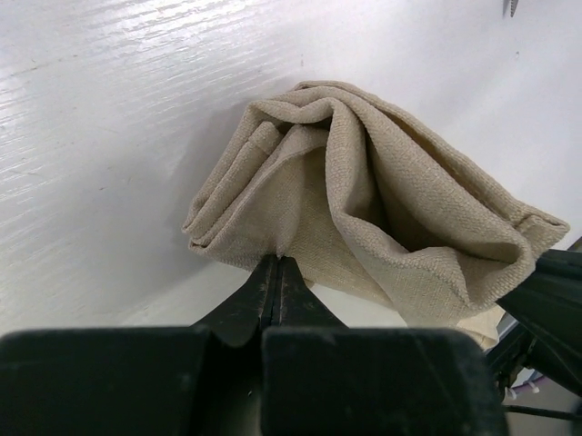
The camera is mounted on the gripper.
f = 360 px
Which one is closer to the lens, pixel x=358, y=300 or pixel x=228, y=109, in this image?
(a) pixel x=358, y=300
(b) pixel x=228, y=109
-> b
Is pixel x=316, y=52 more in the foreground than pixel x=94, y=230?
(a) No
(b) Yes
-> a
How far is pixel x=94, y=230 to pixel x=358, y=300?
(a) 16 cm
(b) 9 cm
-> a
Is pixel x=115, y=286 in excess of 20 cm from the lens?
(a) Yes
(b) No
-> b
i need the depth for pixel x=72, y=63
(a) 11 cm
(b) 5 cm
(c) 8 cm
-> a
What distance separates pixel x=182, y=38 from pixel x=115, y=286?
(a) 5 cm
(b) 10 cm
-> b
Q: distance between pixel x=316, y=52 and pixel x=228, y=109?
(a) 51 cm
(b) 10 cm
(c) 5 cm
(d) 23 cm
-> c
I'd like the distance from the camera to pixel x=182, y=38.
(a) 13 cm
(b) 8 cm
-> a
